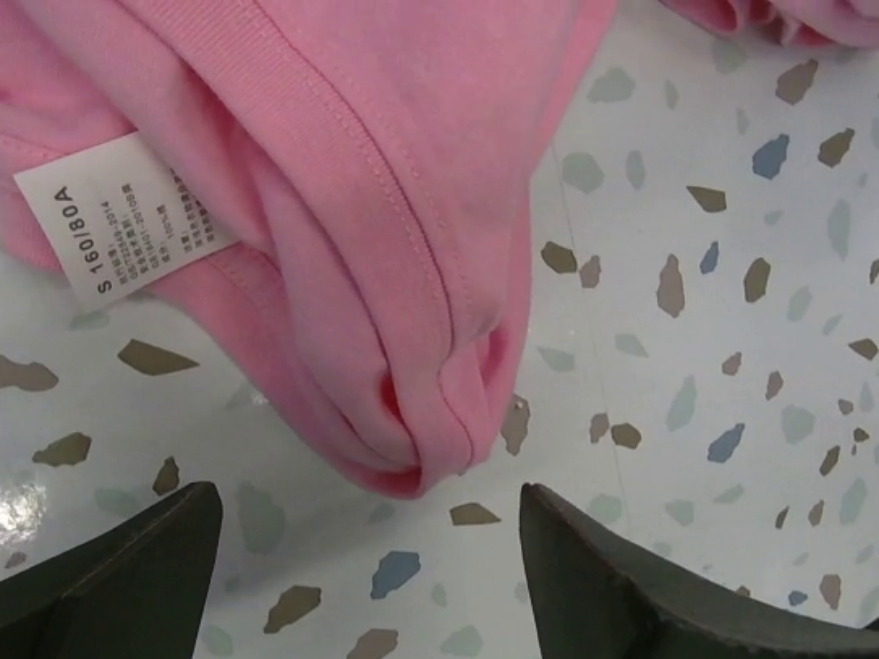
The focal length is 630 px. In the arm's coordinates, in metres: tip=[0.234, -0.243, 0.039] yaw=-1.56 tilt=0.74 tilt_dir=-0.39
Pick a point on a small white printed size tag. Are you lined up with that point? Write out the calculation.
Small white printed size tag: at (120, 219)
Where the gripper would land if lowered straight down: (335, 463)
Gap right in the image ≈ -0.050 m
Gap up in the image ≈ 0.064 m
Image right, in the arm's axes = (cos(yaw), sin(yaw)) = (cos(-1.56), sin(-1.56)) = (0.011, -1.000)
Image up, in the arm's axes = (-sin(yaw), cos(yaw)) = (1.000, 0.011)
Move = gap right × image right + gap up × image up = -0.050 × (0.011, -1.000) + 0.064 × (1.000, 0.011) = (0.063, 0.051) m
Goal = tip + move = (0.234, -0.243) + (0.063, 0.051) = (0.297, -0.192) m
Length of the move = √(0.063² + 0.051²) = 0.081 m
Lined up (within 0.02 m)? 0.081 ≥ 0.02, so no
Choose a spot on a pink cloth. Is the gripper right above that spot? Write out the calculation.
Pink cloth: at (365, 141)
Where the gripper would land if lowered straight down: (335, 463)
Gap right in the image ≈ -0.004 m
Gap up in the image ≈ 0.076 m
Image right, in the arm's axes = (cos(yaw), sin(yaw)) = (cos(-1.56), sin(-1.56)) = (0.011, -1.000)
Image up, in the arm's axes = (-sin(yaw), cos(yaw)) = (1.000, 0.011)
Move = gap right × image right + gap up × image up = -0.004 × (0.011, -1.000) + 0.076 × (1.000, 0.011) = (0.076, 0.005) m
Goal = tip + move = (0.234, -0.243) + (0.076, 0.005) = (0.310, -0.238) m
Length of the move = √(0.076² + 0.005²) = 0.076 m
Lined up (within 0.02 m)? 0.076 ≥ 0.02, so no
